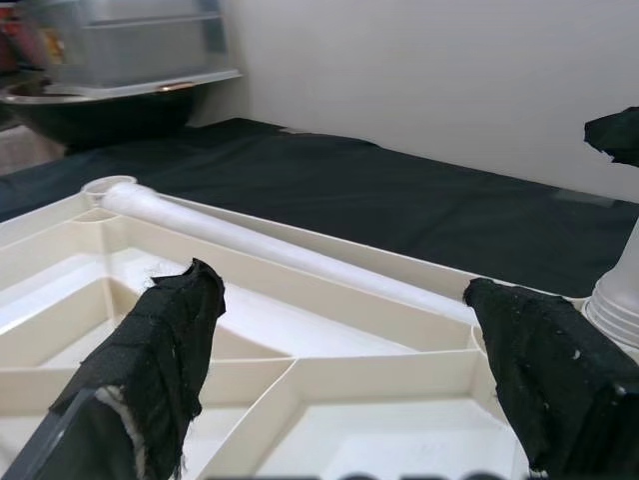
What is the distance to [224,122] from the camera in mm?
828

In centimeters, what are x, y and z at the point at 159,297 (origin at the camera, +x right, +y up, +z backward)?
(-3.2, -1.0, -7.8)

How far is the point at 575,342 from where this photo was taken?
0.224ft

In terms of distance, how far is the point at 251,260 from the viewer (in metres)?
0.292

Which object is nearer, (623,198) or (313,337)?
(313,337)

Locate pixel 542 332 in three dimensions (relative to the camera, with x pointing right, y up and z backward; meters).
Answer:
(0.040, -0.016, -0.074)

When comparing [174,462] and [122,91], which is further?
[122,91]

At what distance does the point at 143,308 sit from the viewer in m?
0.075

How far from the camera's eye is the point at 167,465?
7.0 centimetres

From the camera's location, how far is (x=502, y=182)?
0.516m

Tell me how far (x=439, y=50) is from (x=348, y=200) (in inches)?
10.28

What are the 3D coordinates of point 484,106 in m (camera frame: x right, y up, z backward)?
(0.214, 0.184, -0.544)

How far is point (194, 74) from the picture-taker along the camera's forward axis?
742 mm

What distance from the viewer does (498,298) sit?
0.295 ft

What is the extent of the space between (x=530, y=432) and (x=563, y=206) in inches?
17.47

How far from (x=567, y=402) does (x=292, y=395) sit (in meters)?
0.157

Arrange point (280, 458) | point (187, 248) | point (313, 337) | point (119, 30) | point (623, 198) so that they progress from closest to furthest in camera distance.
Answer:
point (280, 458), point (313, 337), point (187, 248), point (623, 198), point (119, 30)

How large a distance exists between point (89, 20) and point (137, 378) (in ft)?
2.361

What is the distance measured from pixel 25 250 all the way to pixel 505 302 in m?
0.389

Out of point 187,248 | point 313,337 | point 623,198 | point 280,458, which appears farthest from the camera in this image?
point 623,198

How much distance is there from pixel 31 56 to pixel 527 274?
93.8 centimetres

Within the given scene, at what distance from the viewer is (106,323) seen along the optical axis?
0.278m

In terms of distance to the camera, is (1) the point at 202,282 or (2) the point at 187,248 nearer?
(1) the point at 202,282
